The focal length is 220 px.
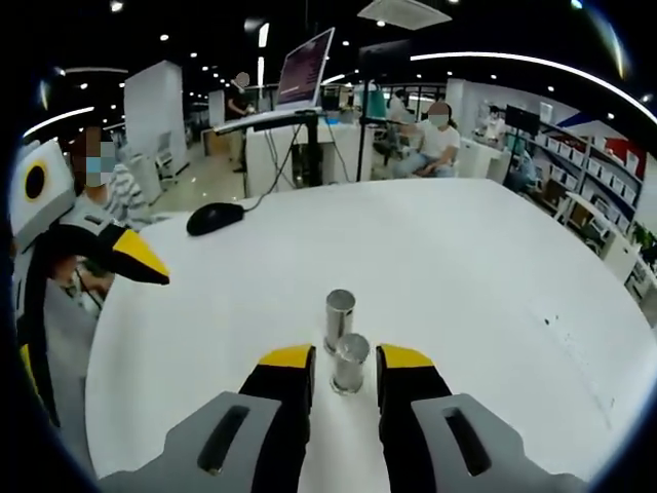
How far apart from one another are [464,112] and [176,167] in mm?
6416

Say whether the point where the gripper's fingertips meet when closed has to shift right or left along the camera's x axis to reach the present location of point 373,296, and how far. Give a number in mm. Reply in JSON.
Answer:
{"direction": "right", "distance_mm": 33}

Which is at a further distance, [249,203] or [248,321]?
[249,203]

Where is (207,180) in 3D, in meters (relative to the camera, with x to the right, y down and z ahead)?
(-2.093, -1.123, 2.898)

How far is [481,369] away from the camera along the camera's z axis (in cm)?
15.1

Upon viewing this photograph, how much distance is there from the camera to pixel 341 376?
12.8 cm

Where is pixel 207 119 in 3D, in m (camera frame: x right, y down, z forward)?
(-3.127, -3.124, 3.801)

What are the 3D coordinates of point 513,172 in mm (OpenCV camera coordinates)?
(2984, -1340, 2642)

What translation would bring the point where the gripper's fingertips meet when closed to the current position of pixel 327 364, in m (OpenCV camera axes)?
(-0.013, 0.034, 0.041)

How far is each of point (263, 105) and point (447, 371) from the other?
5.12 metres

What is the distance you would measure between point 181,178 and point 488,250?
4.46m

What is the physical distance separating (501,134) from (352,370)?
4591 millimetres

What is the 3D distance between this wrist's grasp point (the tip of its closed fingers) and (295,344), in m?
0.07

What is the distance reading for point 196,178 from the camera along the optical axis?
9.869 feet

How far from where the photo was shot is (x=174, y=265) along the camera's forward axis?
25.4 centimetres

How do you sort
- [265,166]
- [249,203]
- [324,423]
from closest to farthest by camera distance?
[324,423] → [249,203] → [265,166]

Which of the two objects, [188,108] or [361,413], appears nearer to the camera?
[361,413]

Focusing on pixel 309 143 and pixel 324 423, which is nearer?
pixel 324 423

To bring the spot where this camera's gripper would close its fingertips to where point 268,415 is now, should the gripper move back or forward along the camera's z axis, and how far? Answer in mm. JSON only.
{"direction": "back", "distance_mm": 74}

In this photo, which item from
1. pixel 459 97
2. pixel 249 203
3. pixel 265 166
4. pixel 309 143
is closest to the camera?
pixel 249 203

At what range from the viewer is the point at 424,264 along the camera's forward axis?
0.28 metres

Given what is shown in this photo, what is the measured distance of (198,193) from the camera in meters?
2.46

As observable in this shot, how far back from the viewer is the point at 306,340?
0.608ft

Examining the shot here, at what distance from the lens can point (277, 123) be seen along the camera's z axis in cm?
52.4

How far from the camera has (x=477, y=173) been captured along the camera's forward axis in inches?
101.48

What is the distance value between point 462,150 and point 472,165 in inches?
11.59

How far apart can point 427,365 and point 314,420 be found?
110 mm
